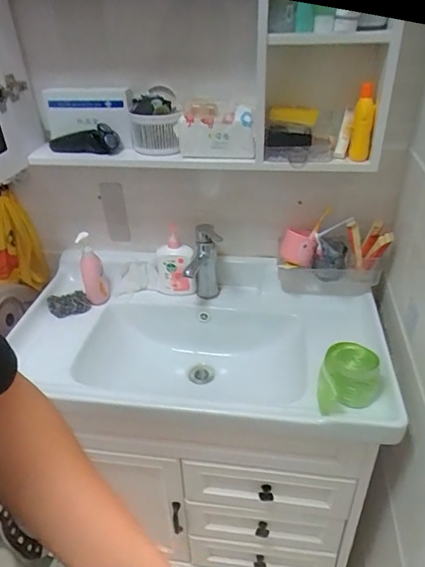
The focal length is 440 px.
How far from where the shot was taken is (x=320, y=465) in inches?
32.75

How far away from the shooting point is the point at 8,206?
1.07 meters

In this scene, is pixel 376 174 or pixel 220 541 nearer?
pixel 376 174

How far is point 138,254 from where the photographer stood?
1094mm

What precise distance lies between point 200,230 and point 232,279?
0.17 meters

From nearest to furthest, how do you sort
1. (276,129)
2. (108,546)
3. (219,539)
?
(108,546) → (276,129) → (219,539)

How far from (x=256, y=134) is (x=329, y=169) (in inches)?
6.57

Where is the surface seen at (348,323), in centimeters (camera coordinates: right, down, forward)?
(31.8, 9.4, 102.2)

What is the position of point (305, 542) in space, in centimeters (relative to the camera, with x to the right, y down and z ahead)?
(20.9, 58.5, 98.7)

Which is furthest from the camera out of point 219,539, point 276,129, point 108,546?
point 219,539

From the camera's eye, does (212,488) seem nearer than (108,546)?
No

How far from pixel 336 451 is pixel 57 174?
85.2 centimetres

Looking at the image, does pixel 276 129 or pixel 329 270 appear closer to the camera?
pixel 276 129

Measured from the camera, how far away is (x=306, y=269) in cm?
102.0

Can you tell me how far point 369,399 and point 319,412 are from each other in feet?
0.30

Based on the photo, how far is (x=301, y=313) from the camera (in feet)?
3.46

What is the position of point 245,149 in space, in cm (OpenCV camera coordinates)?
(6.4, -25.7, 83.8)

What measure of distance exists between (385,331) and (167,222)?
56.1 centimetres

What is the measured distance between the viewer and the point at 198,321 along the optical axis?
3.558 ft

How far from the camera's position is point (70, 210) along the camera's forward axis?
1089 mm

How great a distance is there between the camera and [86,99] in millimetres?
910

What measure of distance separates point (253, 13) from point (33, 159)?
0.52 meters

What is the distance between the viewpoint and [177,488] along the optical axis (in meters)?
0.94
